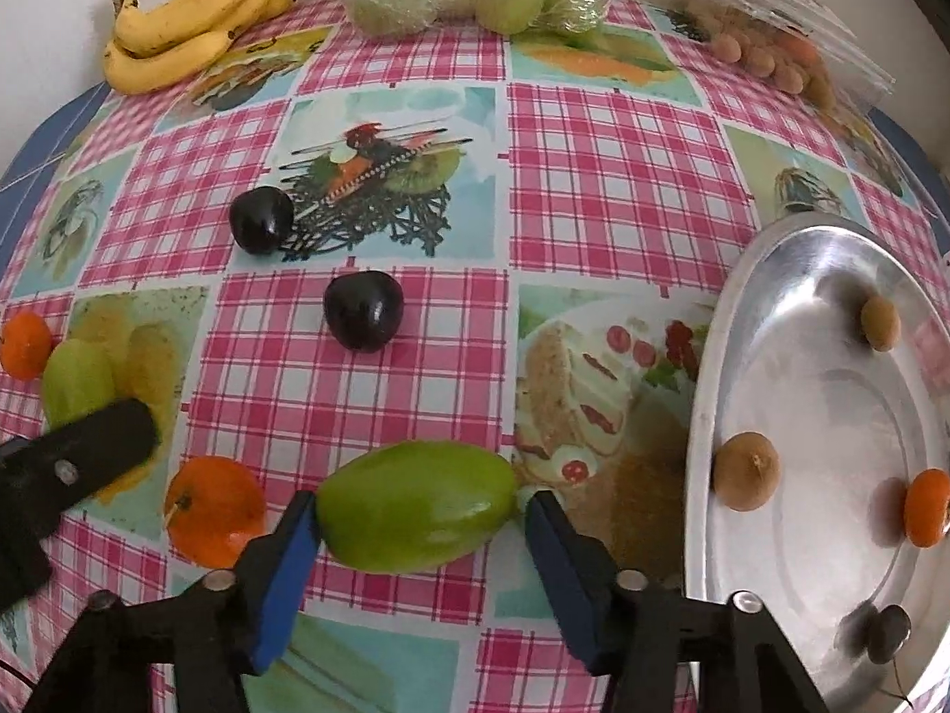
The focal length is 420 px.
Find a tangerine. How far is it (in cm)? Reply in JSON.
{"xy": [215, 506], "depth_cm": 11.4}
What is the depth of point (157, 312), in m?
0.17
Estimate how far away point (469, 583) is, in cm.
12.4
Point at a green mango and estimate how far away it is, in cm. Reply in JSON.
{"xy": [413, 506], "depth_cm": 10.4}
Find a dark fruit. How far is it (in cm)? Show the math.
Location: (363, 304)
Edges: (363, 271), (363, 351)
Apparent size = 351 - 271 = 80 px
Real size: about 2.6 cm
Depth = focal length * real size / apparent size = 420 * 2.6 / 80 = 13.7 cm
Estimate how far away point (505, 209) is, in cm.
15.9
